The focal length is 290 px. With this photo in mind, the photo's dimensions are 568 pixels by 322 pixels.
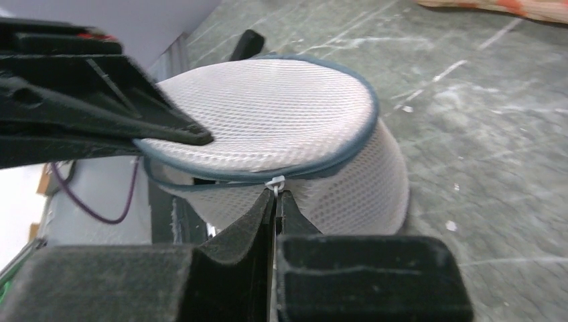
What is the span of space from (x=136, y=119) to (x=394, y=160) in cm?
16.7

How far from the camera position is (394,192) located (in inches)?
8.22

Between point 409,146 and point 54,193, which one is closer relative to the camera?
point 409,146

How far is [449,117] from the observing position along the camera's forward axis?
24.6 centimetres

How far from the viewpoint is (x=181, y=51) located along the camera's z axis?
2.105ft

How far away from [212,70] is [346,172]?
5.00 inches

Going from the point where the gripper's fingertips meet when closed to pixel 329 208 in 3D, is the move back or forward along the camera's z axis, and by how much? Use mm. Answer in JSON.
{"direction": "forward", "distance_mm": 23}

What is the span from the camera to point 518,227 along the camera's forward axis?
0.625ft

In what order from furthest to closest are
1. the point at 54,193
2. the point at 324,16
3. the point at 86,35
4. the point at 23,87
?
the point at 54,193, the point at 324,16, the point at 86,35, the point at 23,87

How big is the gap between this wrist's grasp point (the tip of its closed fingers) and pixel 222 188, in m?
0.029

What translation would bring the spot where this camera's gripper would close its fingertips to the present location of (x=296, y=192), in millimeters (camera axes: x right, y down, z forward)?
(10, -1, 6)

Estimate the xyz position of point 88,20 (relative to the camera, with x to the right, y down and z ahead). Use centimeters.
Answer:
(-42.1, -29.1, 60.3)

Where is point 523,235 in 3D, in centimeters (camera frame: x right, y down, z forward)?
(15.3, 4.9, 18.7)

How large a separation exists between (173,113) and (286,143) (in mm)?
68

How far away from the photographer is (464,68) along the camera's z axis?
0.837 ft

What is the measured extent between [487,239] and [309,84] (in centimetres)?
16.2

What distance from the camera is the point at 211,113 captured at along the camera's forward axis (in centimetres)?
17.5

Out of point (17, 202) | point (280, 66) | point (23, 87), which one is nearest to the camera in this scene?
point (23, 87)

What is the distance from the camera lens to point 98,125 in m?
0.140

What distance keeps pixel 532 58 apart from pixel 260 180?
24.0 cm

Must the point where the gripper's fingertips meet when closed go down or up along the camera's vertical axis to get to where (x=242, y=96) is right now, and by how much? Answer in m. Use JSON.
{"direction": "up", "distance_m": 0.060}

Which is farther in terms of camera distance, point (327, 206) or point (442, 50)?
point (442, 50)

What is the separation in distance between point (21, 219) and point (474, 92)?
3219 mm

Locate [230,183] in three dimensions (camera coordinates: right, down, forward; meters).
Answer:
(-0.030, 0.012, 0.145)

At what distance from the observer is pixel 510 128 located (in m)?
0.216

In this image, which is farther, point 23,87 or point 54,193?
point 54,193

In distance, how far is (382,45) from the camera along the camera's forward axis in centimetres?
32.0
